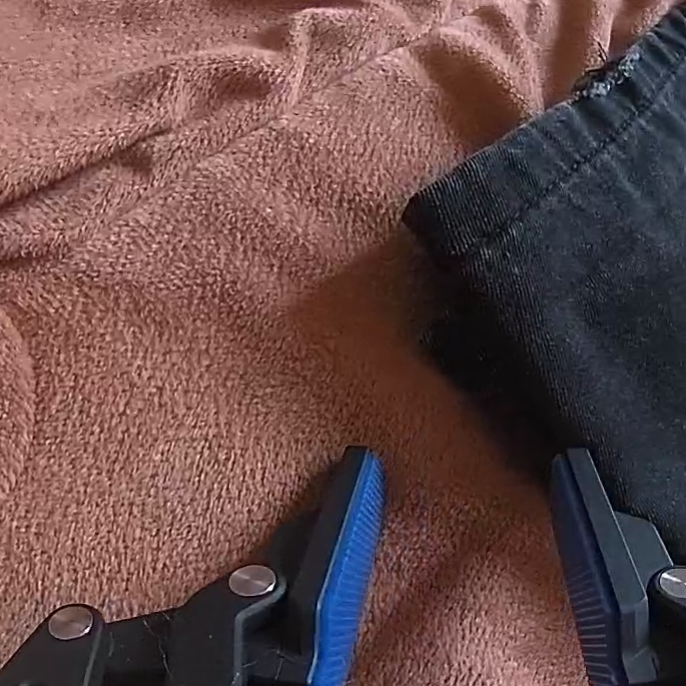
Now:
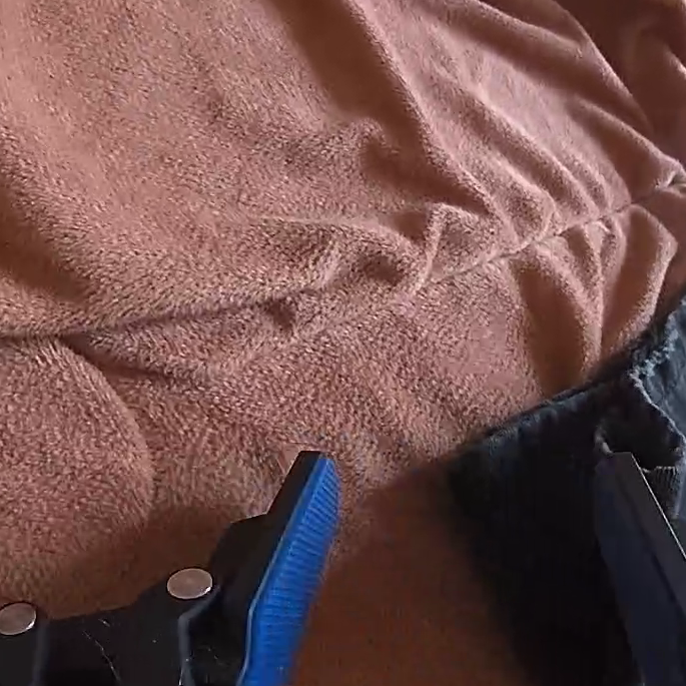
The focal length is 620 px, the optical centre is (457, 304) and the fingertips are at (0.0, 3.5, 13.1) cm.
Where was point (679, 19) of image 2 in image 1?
out of view
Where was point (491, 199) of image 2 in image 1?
out of view
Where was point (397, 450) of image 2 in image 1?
[302, 265]
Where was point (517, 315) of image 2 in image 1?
[428, 98]
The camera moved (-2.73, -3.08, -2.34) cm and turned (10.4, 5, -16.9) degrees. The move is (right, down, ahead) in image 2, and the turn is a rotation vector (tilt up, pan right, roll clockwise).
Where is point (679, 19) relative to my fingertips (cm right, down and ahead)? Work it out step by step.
Same point in image 1: out of view, so can't triangulate
Depth by eye ≈ 25.8 cm
Right of the camera ≈ 10.5 cm
Down from the camera ≈ -13.5 cm
From the fingertips = (right, down, depth) − fingertips = (10.5, -13.5, 25.8) − (0.0, 3.5, 13.1) = (10.5, -17.0, 12.7) cm
Between the fingers? no
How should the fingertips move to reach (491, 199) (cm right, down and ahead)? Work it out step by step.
Same point in image 1: out of view, so can't triangulate
Depth by eye ≈ 19.6 cm
Right of the camera = (x − centre x) × depth ÷ focal length = (491 − 457) × 19.6 ÷ 620 = 1.1 cm
Down from the camera = (y − centre y) × depth ÷ focal length = (199 − 304) × 19.6 ÷ 620 = -3.3 cm
From the fingertips = (right, down, depth) − fingertips = (1.1, -3.3, 19.6) − (0.0, 3.5, 13.1) = (1.1, -6.8, 6.5) cm
Between the fingers? no
